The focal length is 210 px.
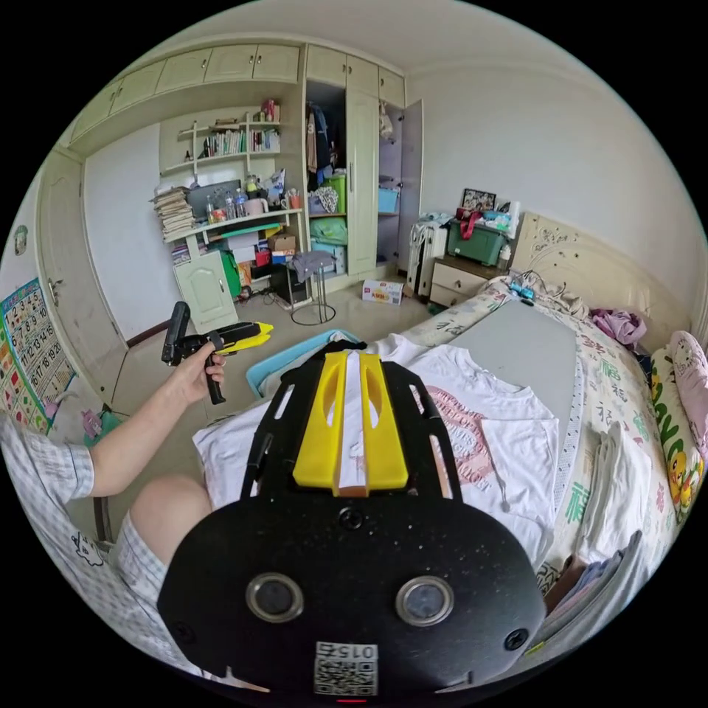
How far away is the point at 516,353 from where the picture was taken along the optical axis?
62.3 centimetres

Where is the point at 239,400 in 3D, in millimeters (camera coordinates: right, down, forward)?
(-695, 266, 1159)

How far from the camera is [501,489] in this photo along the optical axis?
286 millimetres

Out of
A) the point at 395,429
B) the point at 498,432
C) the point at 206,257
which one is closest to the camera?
the point at 395,429

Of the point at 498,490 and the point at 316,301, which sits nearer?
the point at 498,490

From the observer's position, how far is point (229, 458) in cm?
32.1

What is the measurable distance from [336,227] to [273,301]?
3.615 ft

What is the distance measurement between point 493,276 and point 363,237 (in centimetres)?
152.2

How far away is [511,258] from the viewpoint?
151.9cm

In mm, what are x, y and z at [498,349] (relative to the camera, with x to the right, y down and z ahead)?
(531, -26, 642)

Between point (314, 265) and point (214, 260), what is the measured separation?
0.925m

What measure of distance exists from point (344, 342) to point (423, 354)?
20.20 inches

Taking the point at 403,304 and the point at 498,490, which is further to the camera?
the point at 403,304

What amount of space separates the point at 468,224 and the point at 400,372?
2.126 meters

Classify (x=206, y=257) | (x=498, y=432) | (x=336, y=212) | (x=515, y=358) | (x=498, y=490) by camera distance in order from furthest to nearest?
(x=336, y=212), (x=206, y=257), (x=515, y=358), (x=498, y=432), (x=498, y=490)

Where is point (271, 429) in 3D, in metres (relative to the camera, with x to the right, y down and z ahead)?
(-0.031, 0.028, 0.074)

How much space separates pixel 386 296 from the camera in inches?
82.39

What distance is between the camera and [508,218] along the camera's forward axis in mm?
1295

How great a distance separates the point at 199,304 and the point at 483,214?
277.1 cm

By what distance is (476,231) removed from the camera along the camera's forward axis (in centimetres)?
148.2

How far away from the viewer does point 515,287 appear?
1210 millimetres

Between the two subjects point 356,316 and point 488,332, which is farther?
point 356,316

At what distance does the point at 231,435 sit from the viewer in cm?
37.6
